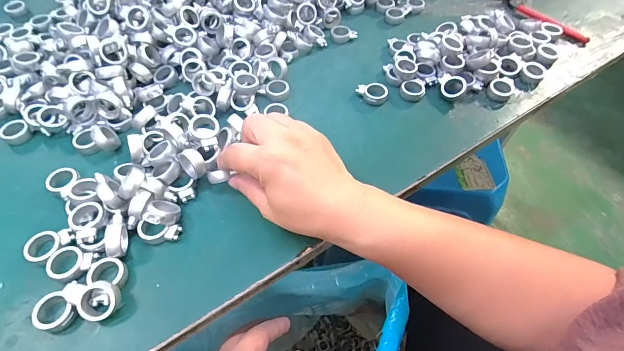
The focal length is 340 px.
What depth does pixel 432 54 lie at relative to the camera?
38.4cm

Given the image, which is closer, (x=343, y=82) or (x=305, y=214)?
(x=305, y=214)

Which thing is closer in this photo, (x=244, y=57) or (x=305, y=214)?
(x=305, y=214)

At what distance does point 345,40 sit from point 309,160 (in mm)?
255

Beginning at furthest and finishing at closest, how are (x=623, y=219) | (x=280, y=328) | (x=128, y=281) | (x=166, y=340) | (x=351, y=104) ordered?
1. (x=623, y=219)
2. (x=351, y=104)
3. (x=280, y=328)
4. (x=128, y=281)
5. (x=166, y=340)

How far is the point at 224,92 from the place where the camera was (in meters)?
0.352

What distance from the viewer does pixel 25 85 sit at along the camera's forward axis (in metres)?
0.363

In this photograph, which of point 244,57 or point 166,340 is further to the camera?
point 244,57

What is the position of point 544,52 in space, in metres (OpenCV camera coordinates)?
(0.276, -0.146, 0.406)

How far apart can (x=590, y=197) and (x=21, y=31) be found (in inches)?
58.47

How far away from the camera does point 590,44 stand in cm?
43.3

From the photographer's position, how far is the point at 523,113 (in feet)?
1.205

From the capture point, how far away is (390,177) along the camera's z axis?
12.59 inches

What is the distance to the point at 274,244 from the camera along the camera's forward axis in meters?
0.280

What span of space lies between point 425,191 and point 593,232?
0.773 metres

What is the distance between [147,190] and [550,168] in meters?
1.328

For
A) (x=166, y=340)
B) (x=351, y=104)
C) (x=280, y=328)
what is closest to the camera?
(x=166, y=340)

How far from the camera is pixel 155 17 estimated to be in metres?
0.387

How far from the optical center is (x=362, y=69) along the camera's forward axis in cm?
40.7

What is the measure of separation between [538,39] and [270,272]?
41.7cm

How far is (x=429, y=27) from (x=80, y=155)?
0.432m

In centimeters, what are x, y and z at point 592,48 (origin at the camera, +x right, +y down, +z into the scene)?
(35.0, -15.8, 42.6)

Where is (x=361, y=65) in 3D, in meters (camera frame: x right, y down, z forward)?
(0.060, -0.132, 0.413)
